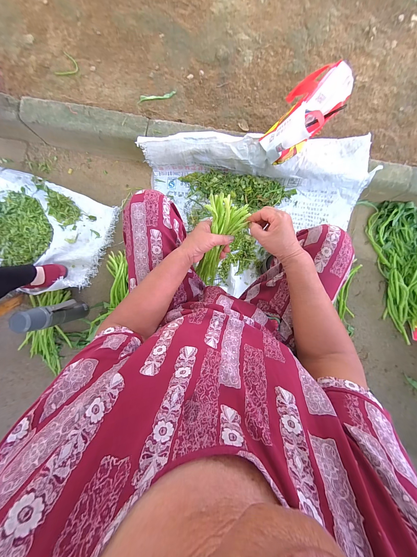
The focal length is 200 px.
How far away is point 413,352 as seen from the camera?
87.0 centimetres

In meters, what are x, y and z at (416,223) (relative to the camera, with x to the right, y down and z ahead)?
(0.909, -0.238, 0.857)

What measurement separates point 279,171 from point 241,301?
2.066 ft

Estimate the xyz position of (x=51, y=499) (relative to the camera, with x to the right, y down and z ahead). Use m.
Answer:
(-0.105, 0.149, 0.132)

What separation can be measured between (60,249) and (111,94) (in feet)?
2.240

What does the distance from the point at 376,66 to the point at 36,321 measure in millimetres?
1601

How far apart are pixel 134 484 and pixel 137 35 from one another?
135.5 cm

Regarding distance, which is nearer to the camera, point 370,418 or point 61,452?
point 61,452

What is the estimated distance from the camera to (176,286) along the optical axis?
0.406 metres

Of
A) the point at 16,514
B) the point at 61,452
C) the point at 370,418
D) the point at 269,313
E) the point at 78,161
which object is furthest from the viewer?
the point at 78,161

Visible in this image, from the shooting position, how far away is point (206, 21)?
814mm

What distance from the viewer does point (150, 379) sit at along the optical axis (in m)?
0.228

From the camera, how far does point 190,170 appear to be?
34.84 inches

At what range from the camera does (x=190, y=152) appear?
2.512 ft

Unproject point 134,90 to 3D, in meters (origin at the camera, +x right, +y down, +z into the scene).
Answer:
(-0.303, -0.761, 0.797)

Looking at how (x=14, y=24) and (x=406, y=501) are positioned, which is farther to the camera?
(x=14, y=24)

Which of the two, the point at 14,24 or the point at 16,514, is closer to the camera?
the point at 16,514

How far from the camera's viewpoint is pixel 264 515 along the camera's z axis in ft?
0.274

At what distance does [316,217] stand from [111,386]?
3.160ft

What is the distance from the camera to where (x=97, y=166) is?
91.0cm

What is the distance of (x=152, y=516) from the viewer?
0.430ft

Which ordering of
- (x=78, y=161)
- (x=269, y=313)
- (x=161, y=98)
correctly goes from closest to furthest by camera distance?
(x=269, y=313)
(x=161, y=98)
(x=78, y=161)

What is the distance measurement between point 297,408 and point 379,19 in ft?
4.919
